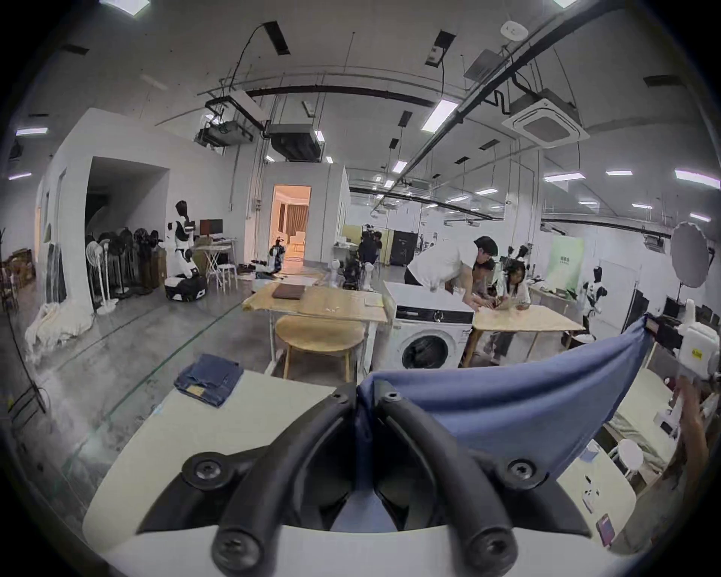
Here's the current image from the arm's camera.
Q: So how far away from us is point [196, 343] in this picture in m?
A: 1.77 m
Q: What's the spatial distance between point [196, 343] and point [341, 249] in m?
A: 4.66 m
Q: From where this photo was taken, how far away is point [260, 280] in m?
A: 3.30 m
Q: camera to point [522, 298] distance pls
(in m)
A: 1.95 m
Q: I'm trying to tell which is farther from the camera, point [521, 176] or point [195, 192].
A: point [521, 176]
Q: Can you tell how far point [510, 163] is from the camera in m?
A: 4.88 m
